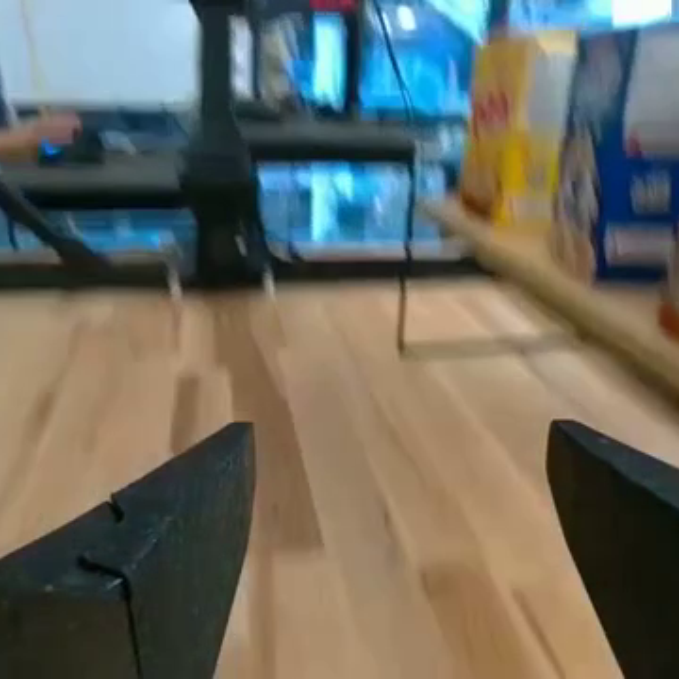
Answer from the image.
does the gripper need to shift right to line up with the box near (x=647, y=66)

Yes

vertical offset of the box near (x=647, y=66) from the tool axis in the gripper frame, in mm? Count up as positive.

74

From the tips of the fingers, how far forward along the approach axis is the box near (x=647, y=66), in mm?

198

